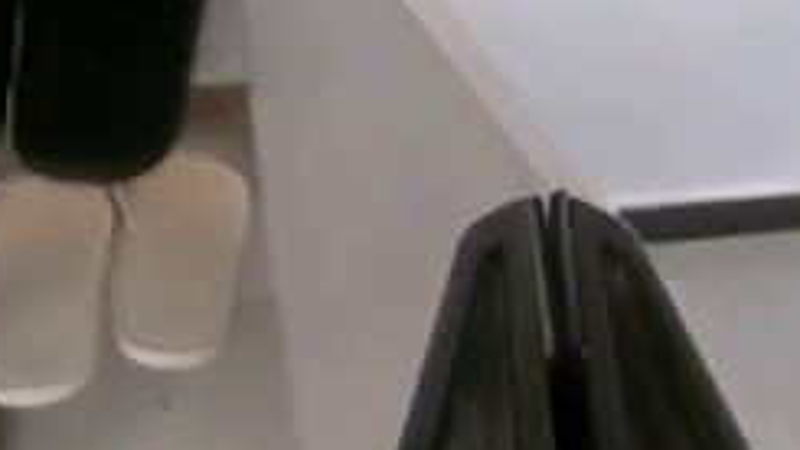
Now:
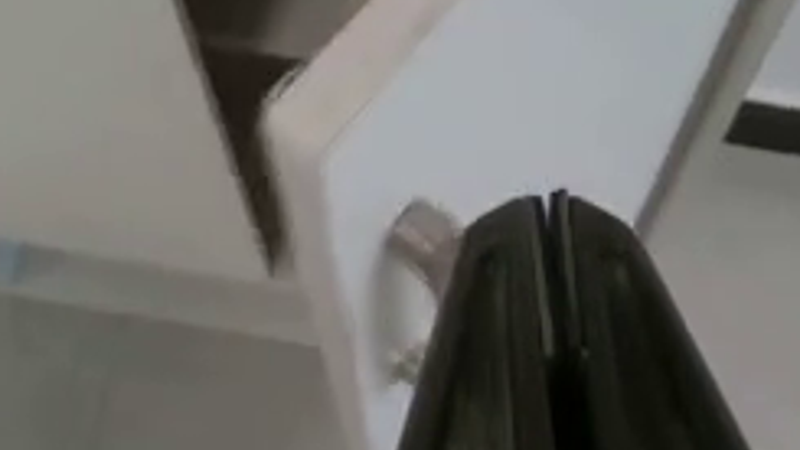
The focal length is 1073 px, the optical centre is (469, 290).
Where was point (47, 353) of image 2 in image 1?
out of view
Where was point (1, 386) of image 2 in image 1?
out of view
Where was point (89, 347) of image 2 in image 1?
out of view
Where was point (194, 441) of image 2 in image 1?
out of view
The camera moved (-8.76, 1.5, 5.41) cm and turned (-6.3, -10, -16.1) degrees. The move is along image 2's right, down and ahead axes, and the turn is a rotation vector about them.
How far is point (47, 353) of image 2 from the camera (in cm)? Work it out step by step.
In image 1: out of view, so can't triangulate
Depth ≈ 95.5 cm
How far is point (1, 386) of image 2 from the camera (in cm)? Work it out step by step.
In image 1: out of view, so can't triangulate
Depth ≈ 94.4 cm
